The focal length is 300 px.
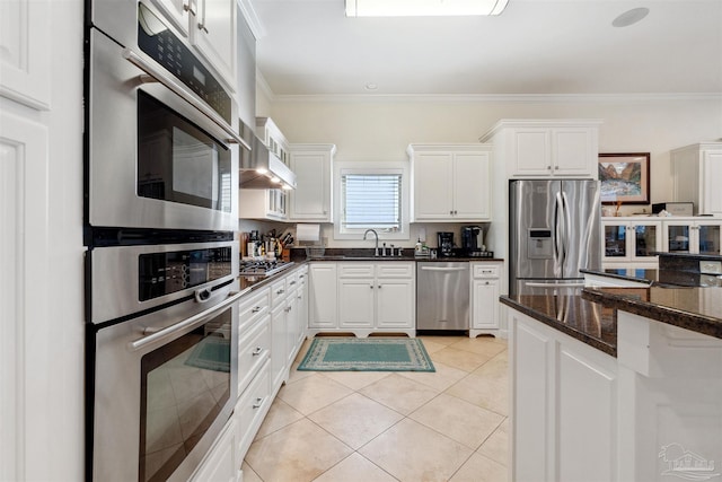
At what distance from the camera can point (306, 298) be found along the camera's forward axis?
3414 millimetres

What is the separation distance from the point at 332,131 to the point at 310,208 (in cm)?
115

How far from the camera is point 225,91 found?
122cm

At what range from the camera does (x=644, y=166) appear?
4027 mm

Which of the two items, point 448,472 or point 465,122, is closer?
point 448,472

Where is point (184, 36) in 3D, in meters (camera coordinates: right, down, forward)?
(-0.54, -0.62, 0.91)

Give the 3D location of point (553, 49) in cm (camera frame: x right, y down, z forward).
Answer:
(191, -191, 299)

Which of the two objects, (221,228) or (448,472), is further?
(448,472)

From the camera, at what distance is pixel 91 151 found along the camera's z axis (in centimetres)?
59

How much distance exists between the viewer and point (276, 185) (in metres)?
2.69

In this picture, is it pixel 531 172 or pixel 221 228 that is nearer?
pixel 221 228

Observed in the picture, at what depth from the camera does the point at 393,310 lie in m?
3.54

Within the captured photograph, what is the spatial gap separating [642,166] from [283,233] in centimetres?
488

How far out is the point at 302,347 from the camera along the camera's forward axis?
10.6 feet

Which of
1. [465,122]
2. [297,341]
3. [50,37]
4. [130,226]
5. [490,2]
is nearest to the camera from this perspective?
[50,37]

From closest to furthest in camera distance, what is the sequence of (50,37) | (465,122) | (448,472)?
(50,37)
(448,472)
(465,122)

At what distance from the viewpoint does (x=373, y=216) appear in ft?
13.6

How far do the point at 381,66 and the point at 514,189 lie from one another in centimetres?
200

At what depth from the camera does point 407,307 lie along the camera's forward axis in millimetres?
3539

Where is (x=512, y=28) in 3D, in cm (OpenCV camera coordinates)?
(135, -189, 267)

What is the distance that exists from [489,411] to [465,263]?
5.72 ft

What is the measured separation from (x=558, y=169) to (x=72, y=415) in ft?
13.6

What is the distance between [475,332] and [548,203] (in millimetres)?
1654
